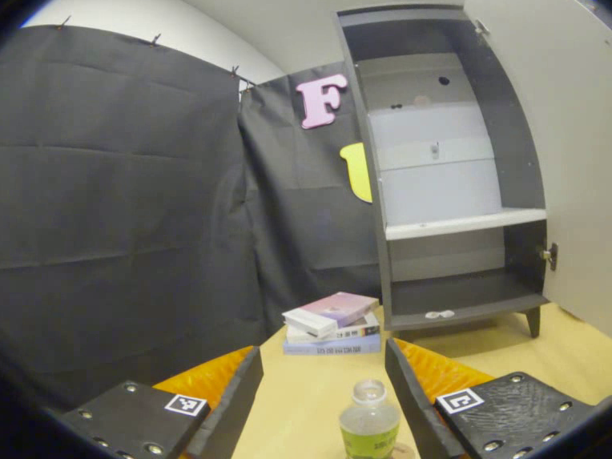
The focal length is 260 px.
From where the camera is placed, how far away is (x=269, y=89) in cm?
139.1

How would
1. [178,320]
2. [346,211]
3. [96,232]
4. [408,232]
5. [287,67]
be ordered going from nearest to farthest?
[408,232] → [96,232] → [178,320] → [346,211] → [287,67]

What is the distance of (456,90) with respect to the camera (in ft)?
2.044

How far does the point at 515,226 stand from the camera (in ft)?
1.751

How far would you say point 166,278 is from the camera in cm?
85.5

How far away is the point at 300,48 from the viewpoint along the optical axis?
97.32 inches

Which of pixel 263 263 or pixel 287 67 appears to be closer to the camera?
pixel 263 263

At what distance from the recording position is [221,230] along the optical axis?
1.138 m

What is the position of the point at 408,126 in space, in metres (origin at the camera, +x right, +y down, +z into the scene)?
(0.324, -0.363, 0.701)

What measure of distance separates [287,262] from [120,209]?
79.3 cm

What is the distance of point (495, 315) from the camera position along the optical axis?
1.312 feet

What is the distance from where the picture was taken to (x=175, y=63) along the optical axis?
0.947 metres

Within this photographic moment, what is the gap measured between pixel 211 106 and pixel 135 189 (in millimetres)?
720

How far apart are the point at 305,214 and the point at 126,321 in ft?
3.040

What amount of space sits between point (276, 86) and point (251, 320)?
153.9cm

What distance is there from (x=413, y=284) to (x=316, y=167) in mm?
803

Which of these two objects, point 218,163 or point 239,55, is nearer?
point 218,163

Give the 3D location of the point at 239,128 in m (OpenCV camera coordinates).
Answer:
(-0.400, -0.667, 1.365)

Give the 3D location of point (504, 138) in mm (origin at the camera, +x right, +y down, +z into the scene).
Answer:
(541, -273, 503)

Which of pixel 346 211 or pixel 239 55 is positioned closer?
pixel 346 211

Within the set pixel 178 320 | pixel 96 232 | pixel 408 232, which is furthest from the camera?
pixel 178 320

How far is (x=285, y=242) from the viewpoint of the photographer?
122.2 centimetres

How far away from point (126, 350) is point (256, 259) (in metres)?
0.801
